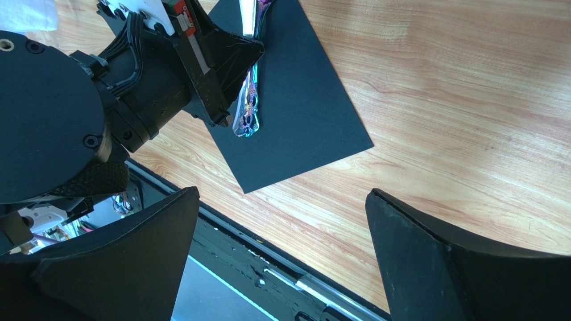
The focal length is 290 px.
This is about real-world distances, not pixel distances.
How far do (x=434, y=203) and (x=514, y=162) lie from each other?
6.7cm

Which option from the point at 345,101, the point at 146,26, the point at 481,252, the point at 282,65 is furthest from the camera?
the point at 282,65

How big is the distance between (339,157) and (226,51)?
14.4 cm

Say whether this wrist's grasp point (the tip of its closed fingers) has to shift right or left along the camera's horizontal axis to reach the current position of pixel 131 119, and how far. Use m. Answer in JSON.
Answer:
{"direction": "left", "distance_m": 0.090}

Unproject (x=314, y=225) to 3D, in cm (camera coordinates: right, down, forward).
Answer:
(3.9, 8.0, 34.7)

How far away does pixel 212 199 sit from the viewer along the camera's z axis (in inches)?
17.79

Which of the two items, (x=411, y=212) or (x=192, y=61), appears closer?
(x=411, y=212)

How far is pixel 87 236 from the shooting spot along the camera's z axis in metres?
0.088

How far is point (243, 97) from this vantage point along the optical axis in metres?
0.321

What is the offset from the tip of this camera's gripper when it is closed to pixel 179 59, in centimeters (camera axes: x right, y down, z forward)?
(-6.2, -7.8, 2.4)

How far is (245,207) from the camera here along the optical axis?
1.349 feet

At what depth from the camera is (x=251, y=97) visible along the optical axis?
1.035 feet

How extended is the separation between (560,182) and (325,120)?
178 mm

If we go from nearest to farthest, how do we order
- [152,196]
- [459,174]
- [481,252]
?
1. [481,252]
2. [459,174]
3. [152,196]

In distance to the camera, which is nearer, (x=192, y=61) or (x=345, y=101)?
(x=192, y=61)

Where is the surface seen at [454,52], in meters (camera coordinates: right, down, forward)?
(0.121, -0.075, 0.200)

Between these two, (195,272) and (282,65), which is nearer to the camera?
(282,65)

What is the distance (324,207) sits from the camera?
1.068ft

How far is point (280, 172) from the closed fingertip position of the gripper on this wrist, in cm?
19.3

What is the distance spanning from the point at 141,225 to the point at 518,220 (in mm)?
262

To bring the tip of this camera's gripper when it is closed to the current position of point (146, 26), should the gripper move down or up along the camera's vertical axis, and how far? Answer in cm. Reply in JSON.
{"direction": "up", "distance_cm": 9.8}

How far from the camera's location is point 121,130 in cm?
17.0

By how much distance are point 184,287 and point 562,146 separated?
2.264 ft

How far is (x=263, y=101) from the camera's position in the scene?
0.314m

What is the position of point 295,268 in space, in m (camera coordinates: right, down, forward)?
(0.019, 0.157, 0.413)

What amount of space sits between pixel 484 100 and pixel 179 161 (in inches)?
15.97

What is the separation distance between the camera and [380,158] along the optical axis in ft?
0.865
